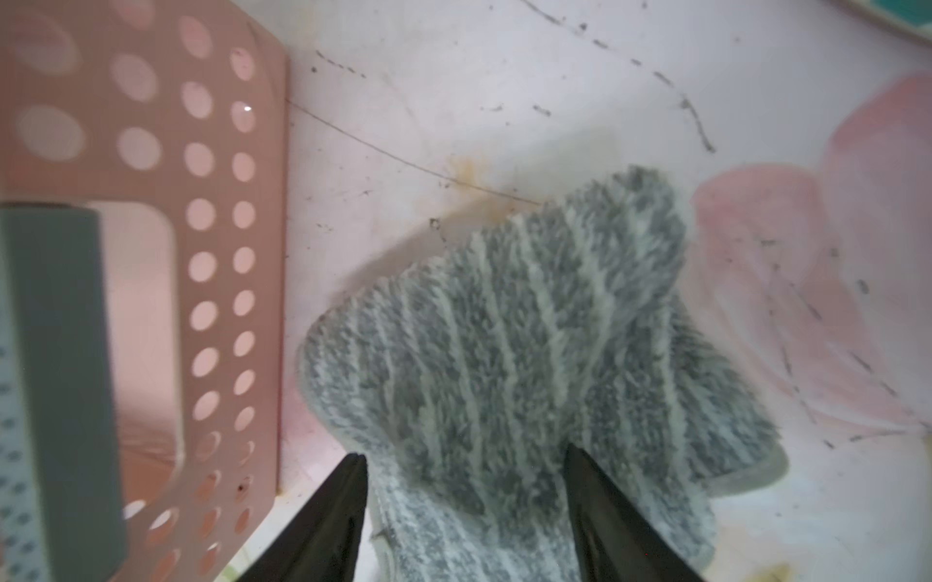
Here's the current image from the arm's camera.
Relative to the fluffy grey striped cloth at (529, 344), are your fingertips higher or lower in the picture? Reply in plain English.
The fingertips are lower in the picture.
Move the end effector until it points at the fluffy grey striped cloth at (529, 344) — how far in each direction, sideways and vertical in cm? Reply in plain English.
The end effector points straight at the fluffy grey striped cloth after shifting 1.8 centimetres to the right and 3.4 centimetres up.
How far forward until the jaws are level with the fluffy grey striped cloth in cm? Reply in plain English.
Looking down the gripper's axis, the fingertips are behind the fluffy grey striped cloth by 1.1 centimetres.
